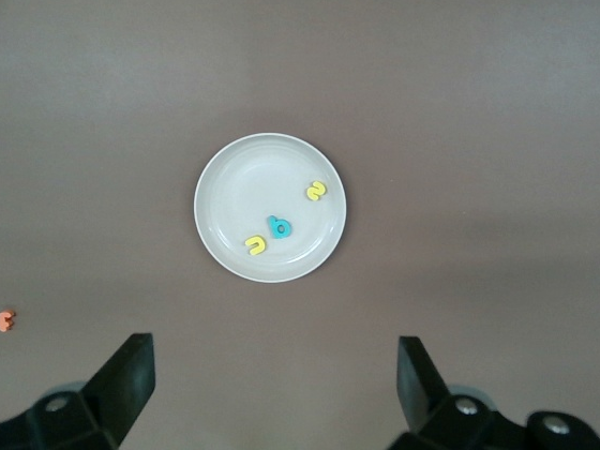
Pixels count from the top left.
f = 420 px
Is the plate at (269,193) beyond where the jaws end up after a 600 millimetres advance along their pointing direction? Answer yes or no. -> No
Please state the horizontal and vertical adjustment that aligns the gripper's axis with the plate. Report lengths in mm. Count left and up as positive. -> 36, 16
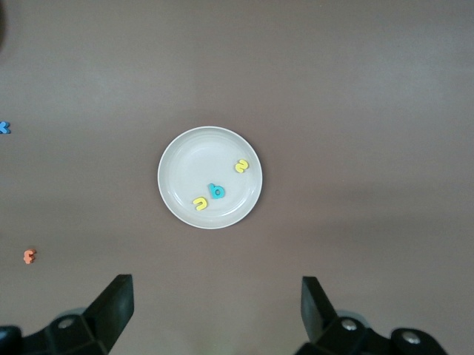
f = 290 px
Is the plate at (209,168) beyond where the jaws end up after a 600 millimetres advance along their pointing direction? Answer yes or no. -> No
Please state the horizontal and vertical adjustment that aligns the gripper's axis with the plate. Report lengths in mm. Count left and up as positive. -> 41, 34
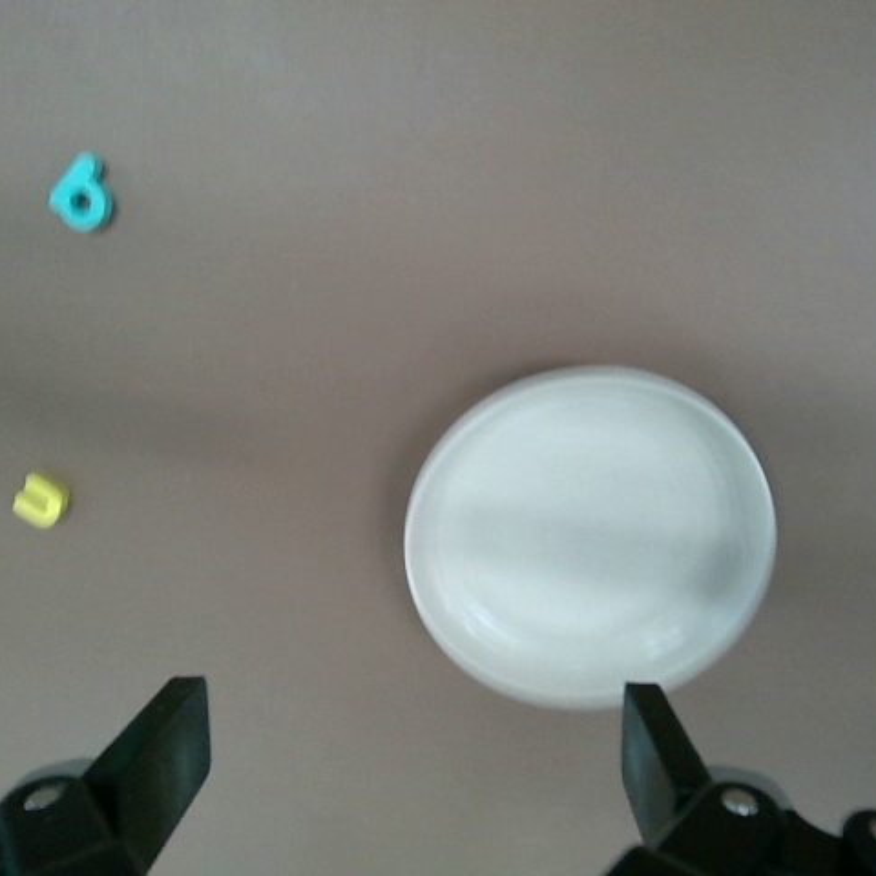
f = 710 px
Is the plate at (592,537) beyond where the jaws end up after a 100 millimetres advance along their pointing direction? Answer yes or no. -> Yes
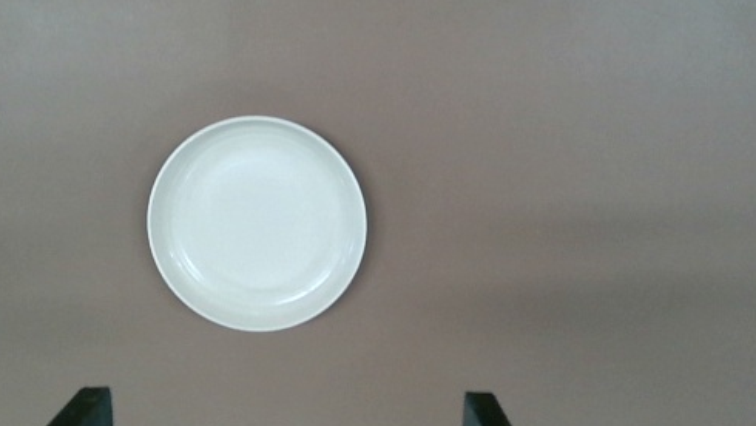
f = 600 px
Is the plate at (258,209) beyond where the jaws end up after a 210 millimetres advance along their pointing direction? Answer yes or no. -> Yes
